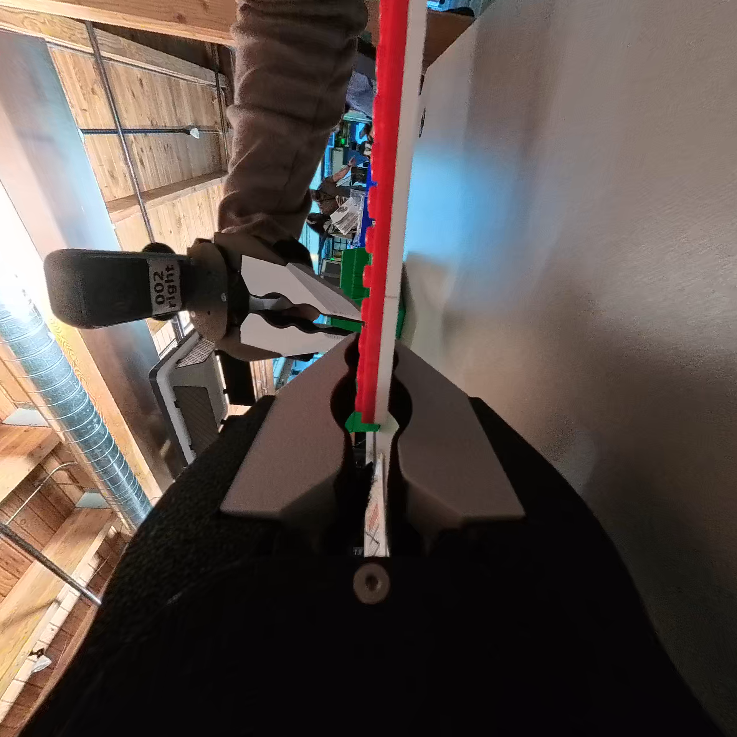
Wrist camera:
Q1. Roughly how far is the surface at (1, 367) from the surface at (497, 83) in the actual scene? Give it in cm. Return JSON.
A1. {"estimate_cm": 350}

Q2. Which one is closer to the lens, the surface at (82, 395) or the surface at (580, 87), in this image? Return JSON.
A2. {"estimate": "surface at (580, 87)"}

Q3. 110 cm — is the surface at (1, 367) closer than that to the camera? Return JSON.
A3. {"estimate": false}

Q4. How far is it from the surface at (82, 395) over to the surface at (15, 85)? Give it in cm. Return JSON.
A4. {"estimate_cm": 168}

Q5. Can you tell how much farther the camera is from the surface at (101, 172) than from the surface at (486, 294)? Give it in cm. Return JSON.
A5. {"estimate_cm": 285}

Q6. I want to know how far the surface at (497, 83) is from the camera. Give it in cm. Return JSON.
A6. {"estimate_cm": 19}

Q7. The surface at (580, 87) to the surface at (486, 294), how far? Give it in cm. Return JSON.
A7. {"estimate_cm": 9}

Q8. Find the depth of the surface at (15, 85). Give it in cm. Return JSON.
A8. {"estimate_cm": 149}

